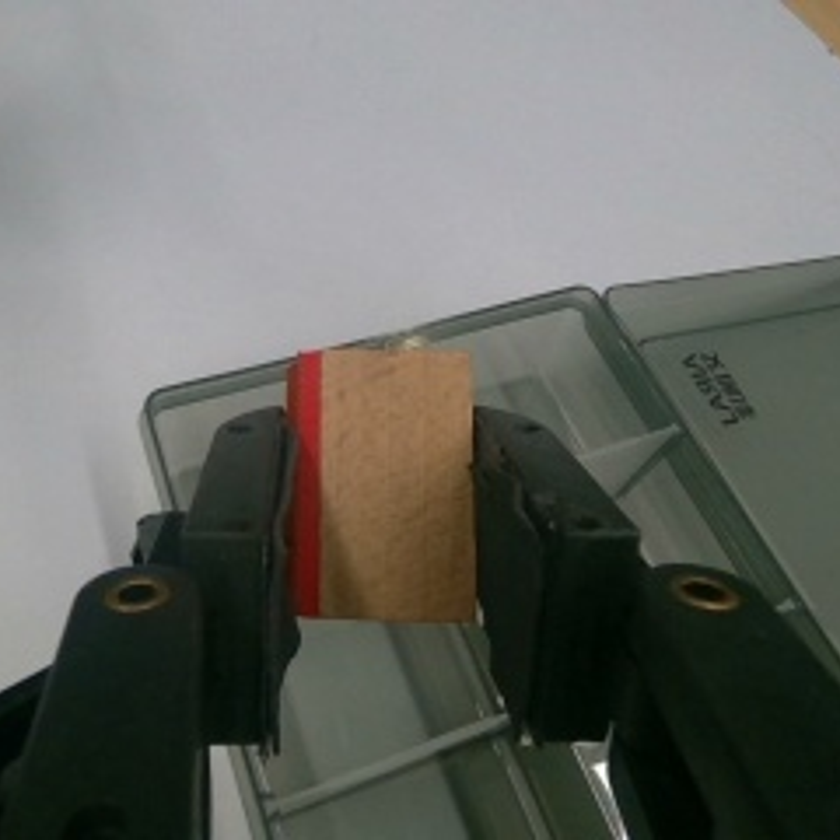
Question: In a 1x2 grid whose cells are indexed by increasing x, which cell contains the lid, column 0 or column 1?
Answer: column 1

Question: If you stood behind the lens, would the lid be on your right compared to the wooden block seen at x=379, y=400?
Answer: yes

